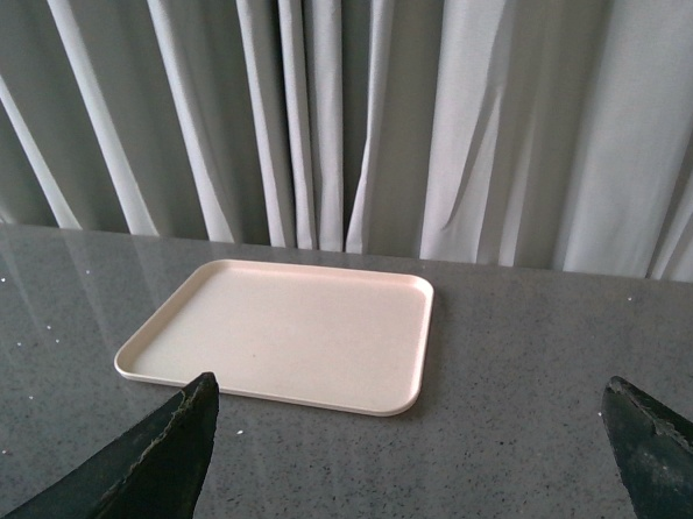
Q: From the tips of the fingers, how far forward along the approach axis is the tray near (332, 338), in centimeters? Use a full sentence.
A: Moving straight along its axis, the tool tip reaches the level of the tray near (332, 338) after 32.8 centimeters.
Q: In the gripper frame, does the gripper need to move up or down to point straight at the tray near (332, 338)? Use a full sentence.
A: In the gripper's frame, pointing straight at the tray near (332, 338) requires the gripper to move down.
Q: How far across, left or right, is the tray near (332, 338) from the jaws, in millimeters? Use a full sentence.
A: To be in line with the tray near (332, 338), the fingertips should slide 53 millimeters left.
